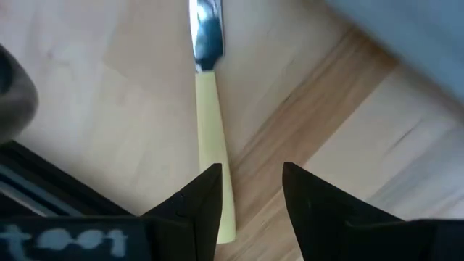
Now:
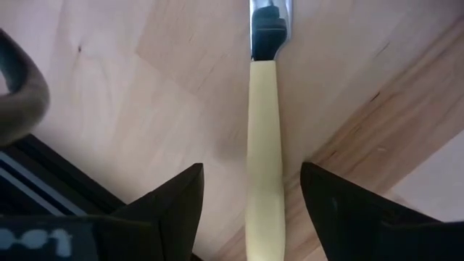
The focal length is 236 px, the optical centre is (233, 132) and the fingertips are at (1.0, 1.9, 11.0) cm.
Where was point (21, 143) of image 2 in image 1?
[9, 150]
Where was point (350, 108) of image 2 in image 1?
[271, 106]
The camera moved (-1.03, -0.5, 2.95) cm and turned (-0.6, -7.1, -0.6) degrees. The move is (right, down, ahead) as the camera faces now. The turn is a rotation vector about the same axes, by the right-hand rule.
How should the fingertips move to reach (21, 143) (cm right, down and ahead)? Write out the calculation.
Same point in image 1: (9, 150)
Lens distortion: too large to triangulate
Depth by eye: about 14.9 cm
Right of the camera: about -13.6 cm
Down from the camera: about 0.7 cm
From the fingertips = (right, down, depth) - fingertips = (-13.6, 0.7, 14.9) - (1.0, 1.9, 11.0) = (-14.6, -1.2, 3.9) cm
Would closing now pinch that exact spot? no
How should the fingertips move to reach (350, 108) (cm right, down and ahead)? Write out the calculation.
Same point in image 1: (271, 106)
Lens distortion: small
With the camera's turn undone = (271, 106) rotated by (0.6, 7.1, 0.6) degrees = (302, 103)
Disparity in x = 302 - 350 = -48 px
Pixels from centre = 302 - 233 = 69 px
Depth = (focal length * move right - pixels from centre * move ahead) / disparity = (236 * (-1.03) - 69 * 2.95) / (-48) = (-243.08 - 203.55) / (-48) = -446.63 / (-48) = 9.3 cm
Right of the camera = (x - centre x) * depth / focal length = (350 - 233) * 9.3 / 236 = 4.6 cm
Down from the camera = (y - centre y) * depth / focal length = (108 - 132) * 9.3 / 236 = -0.9 cm
From the fingertips = (right, down, depth) - fingertips = (4.6, -0.9, 9.3) - (1.0, 1.9, 11.0) = (3.6, -2.8, -1.7) cm
Would closing now pinch that exact spot? no
